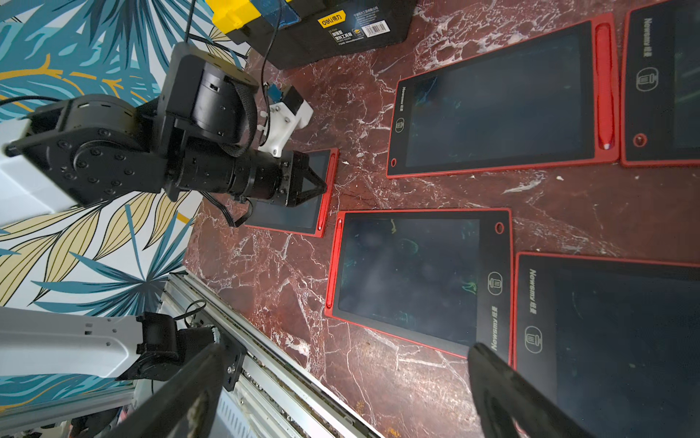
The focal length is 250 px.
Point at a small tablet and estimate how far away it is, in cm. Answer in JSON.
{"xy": [419, 277], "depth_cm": 28.7}
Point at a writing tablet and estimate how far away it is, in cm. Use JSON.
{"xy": [521, 107], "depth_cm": 26.4}
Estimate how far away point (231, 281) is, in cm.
51.0
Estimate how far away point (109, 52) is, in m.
0.537
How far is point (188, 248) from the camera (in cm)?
66.1
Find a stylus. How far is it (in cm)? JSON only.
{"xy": [603, 57], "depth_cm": 23.3}
